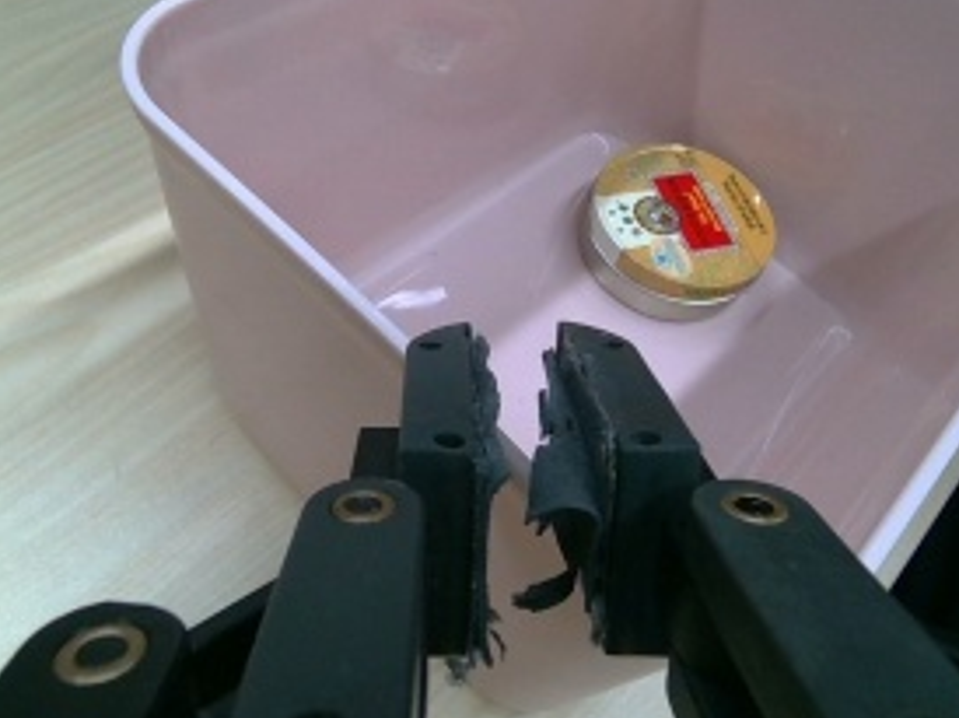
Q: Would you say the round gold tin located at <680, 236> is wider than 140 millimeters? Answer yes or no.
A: no
